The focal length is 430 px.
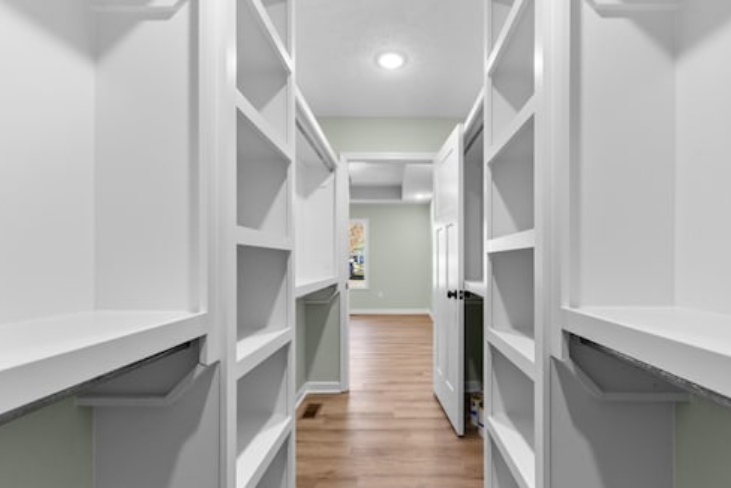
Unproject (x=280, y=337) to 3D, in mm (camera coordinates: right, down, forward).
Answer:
(-301, 342, 1547)

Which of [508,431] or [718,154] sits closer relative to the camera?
[718,154]

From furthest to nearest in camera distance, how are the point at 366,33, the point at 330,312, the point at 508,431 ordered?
1. the point at 330,312
2. the point at 366,33
3. the point at 508,431

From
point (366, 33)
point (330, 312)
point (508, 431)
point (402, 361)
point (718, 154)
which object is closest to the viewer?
point (718, 154)

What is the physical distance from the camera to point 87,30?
3.58 ft

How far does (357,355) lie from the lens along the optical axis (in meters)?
4.73

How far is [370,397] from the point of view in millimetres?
3193

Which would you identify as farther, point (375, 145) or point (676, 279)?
point (375, 145)

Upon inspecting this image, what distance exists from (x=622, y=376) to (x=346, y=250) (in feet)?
8.35

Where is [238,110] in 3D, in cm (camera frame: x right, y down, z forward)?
(-33, -35, 119)

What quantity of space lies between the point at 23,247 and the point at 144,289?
0.24 metres

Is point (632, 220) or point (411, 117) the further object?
point (411, 117)

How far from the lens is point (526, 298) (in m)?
1.75

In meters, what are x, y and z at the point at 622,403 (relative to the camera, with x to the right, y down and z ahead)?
(0.63, 0.39, 0.98)

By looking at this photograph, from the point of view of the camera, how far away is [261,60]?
1647 mm

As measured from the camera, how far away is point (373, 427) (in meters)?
2.59

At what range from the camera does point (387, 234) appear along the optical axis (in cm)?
900

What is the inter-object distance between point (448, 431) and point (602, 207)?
6.30ft

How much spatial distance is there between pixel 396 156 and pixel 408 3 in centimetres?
134

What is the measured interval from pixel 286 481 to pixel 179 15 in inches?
62.1

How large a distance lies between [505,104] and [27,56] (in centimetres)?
149

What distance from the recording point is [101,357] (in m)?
0.65

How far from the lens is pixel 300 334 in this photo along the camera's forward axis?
131 inches
